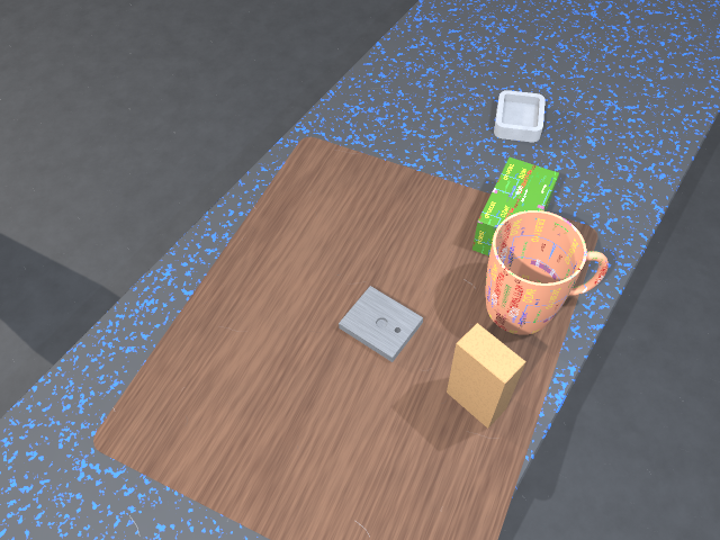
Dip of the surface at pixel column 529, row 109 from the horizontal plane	2°
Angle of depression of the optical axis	57°
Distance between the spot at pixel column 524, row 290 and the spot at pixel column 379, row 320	18cm
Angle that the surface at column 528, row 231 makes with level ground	89°
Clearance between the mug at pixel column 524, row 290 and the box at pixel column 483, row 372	7cm
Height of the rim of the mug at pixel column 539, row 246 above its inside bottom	12cm
